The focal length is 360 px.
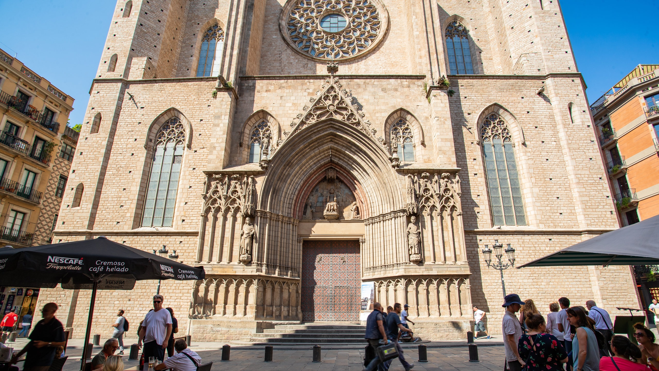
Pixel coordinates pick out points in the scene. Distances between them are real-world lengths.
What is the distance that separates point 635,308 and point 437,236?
7006 millimetres

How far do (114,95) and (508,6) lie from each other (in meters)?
20.3

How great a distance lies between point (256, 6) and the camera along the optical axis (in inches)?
763

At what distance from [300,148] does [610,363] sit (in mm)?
12494

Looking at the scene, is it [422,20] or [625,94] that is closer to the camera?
[422,20]

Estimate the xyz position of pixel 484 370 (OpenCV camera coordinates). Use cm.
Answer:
(295, 351, 681)

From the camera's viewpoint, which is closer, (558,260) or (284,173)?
(558,260)

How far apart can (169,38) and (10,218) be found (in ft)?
45.1

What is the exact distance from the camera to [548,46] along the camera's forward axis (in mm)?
16844

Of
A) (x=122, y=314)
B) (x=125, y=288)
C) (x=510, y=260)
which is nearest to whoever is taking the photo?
(x=125, y=288)

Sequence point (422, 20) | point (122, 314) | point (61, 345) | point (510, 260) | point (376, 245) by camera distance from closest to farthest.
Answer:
point (61, 345), point (122, 314), point (510, 260), point (376, 245), point (422, 20)

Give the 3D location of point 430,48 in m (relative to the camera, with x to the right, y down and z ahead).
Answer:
(4.67, -6.33, 16.56)

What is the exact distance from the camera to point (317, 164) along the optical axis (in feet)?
50.6

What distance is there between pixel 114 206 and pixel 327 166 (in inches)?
359

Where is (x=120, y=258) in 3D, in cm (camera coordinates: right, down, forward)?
(-322, 112, 553)

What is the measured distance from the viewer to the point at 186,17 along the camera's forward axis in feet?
71.5

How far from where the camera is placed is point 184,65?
20.7m

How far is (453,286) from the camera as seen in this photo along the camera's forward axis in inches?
496

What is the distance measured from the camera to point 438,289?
12.6m

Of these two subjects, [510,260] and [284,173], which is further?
[284,173]

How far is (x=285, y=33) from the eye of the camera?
2092 centimetres

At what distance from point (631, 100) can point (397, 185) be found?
19.0m

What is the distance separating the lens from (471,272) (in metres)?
13.2
